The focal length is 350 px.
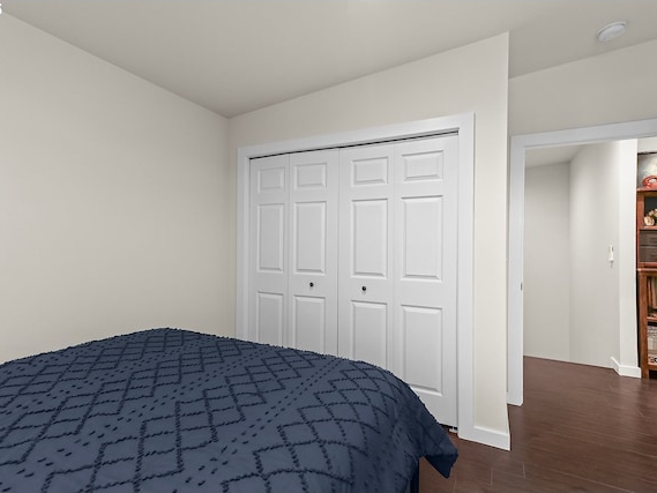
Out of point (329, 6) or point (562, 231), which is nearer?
point (329, 6)

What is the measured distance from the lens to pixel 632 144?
3708 millimetres

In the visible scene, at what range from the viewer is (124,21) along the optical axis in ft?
6.70

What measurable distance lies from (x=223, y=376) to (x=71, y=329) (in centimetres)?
146

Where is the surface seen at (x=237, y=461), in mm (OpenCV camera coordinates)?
(-230, 540, 883)

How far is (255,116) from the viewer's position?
334cm

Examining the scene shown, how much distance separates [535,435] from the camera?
7.91ft

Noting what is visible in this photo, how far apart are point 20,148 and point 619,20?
359cm

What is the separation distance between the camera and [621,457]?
2153 millimetres

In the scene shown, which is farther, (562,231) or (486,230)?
(562,231)

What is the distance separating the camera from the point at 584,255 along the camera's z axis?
465cm

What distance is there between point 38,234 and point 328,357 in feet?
6.16

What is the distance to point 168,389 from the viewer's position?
130 cm

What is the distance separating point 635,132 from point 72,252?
3904mm

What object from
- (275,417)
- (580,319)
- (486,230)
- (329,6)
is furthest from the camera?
(580,319)

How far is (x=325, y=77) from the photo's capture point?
2756 mm

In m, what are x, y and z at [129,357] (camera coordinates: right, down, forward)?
(-0.96, 0.53, 1.68)

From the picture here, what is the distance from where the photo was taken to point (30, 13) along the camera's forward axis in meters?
1.95

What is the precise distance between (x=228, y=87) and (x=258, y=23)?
34.9 inches

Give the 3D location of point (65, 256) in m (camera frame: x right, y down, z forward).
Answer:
(-1.67, 0.07, 2.20)

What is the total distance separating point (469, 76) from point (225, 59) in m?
1.67

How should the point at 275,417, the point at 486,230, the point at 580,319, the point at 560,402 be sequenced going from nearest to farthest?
the point at 275,417 → the point at 486,230 → the point at 560,402 → the point at 580,319

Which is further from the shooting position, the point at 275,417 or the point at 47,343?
the point at 47,343
